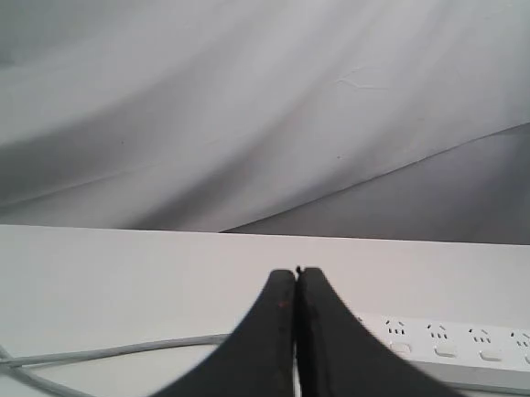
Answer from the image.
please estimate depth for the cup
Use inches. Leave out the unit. Not in the image
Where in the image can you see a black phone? Black phone not visible
